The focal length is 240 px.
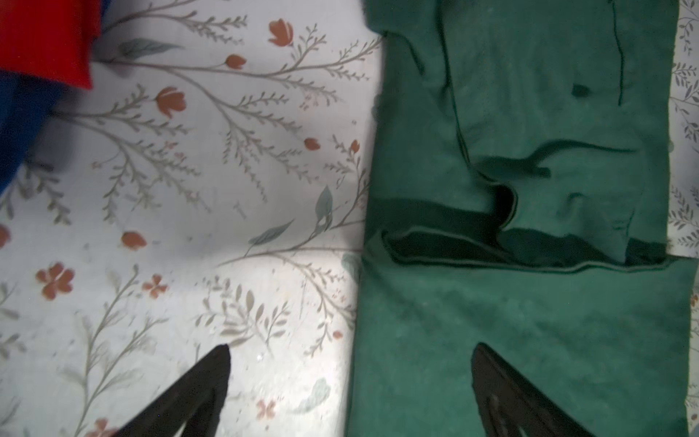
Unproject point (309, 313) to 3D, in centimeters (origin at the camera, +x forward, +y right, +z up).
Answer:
(15.3, -2.5, -5.5)

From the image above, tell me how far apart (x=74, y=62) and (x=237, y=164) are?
0.074 m

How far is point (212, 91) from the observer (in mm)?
142

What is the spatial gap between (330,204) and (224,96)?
8.5cm

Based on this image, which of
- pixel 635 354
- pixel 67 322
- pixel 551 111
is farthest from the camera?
pixel 635 354

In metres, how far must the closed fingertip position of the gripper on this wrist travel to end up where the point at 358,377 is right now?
0.071

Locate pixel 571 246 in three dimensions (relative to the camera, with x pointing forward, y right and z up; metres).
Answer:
(0.167, 0.152, -0.018)

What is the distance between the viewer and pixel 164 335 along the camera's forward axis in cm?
13.6

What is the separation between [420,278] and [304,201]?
0.285 ft

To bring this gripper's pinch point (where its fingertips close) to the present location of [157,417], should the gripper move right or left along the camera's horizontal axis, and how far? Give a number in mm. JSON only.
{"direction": "left", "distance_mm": 48}

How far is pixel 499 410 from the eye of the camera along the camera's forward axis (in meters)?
0.081

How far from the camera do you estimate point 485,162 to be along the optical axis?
0.533ft

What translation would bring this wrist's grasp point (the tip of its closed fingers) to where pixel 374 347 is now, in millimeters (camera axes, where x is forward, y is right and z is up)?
(61, 17, -25)

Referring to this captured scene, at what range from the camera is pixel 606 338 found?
7.50 inches

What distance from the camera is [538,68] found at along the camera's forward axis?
156mm

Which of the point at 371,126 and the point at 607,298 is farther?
the point at 607,298

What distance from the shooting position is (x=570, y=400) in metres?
0.178

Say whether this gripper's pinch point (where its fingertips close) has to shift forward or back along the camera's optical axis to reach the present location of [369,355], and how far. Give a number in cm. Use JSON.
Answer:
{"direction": "forward", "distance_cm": 6.0}

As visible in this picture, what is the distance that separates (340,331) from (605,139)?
0.724ft

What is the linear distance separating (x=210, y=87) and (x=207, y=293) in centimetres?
11.1

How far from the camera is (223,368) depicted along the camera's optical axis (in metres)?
0.090

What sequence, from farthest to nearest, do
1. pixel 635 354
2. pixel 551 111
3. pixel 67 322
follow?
pixel 635 354 → pixel 551 111 → pixel 67 322

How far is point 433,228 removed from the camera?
0.520 feet

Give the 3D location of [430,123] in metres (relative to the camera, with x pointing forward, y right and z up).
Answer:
(0.159, 0.052, 0.058)

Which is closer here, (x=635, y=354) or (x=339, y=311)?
(x=339, y=311)

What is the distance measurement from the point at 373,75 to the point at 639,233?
9.04 inches
